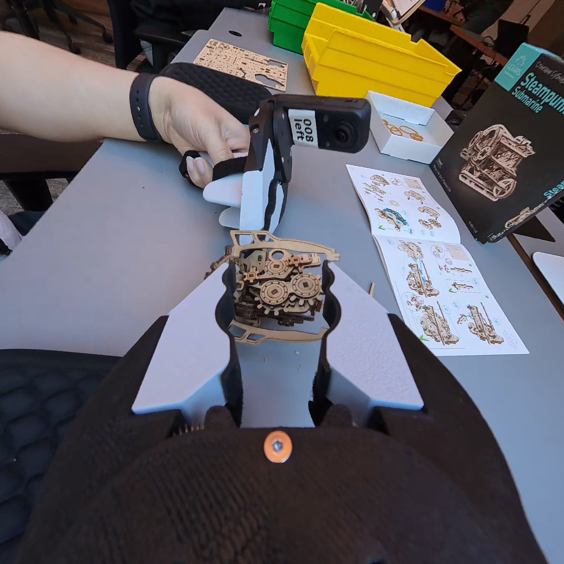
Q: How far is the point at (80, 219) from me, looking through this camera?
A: Somewhere near 217 mm.
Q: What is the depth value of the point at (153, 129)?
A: Roughly 257 mm.
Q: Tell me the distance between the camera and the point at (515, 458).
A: Looks like 190 mm.
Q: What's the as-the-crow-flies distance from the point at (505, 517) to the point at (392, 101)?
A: Estimated: 671 mm.
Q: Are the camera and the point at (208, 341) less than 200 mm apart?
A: yep
